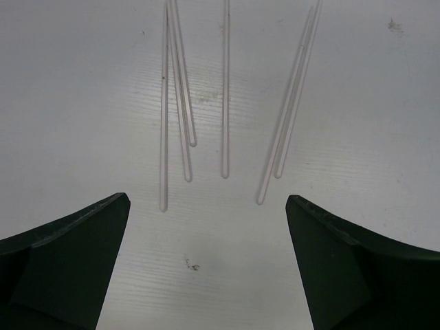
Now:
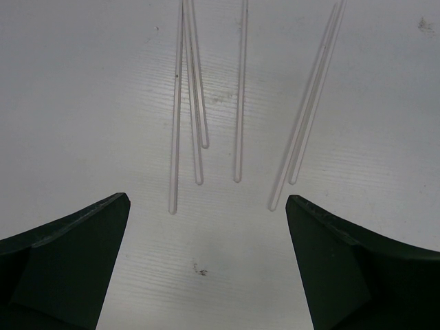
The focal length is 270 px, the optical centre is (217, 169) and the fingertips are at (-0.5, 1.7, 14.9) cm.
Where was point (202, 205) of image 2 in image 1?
[192, 201]
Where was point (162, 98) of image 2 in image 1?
[150, 99]
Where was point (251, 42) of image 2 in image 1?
[233, 44]
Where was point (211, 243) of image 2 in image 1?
[202, 238]
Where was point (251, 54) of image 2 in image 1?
[234, 55]
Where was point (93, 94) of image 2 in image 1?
[82, 98]
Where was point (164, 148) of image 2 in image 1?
[153, 148]
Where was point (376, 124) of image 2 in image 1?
[354, 119]
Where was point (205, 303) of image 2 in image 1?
[199, 298]
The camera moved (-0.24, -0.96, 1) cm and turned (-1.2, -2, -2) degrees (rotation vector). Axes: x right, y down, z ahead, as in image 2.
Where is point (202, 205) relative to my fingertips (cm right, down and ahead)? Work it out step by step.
In image 1: (192, 201)
Lens distortion: small, but the parallax is too slight for a reliable depth
Depth ≈ 28.7 cm
Right of the camera = (x − centre x) × depth ÷ focal length = (202 − 217) × 28.7 ÷ 270 = -1.6 cm
Down from the camera = (y − centre y) × depth ÷ focal length = (205 − 169) × 28.7 ÷ 270 = 3.8 cm
Offset = (right, down, depth) − fingertips = (-1.6, 3.8, 28.7) − (-0.5, 1.7, 14.9) = (-1.1, 2.1, 13.8) cm
Is that point where the fingertips would close? no
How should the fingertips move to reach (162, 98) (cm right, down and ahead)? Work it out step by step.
In image 1: (150, 99)
Lens distortion: small
Corrected for the turn = (150, 99) rotated by (1.2, 2, 2) degrees = (162, 91)
Parallax in y = 91 − 98 = -7 px, too small to triangulate
Depth ≈ 28.8 cm
Right of the camera = (x − centre x) × depth ÷ focal length = (162 − 217) × 28.8 ÷ 270 = -5.9 cm
Down from the camera = (y − centre y) × depth ÷ focal length = (98 − 169) × 28.8 ÷ 270 = -7.6 cm
Offset = (right, down, depth) − fingertips = (-5.9, -7.6, 28.8) − (-0.5, 1.7, 14.9) = (-5.4, -9.3, 13.9) cm
Is that point where the fingertips would close? no
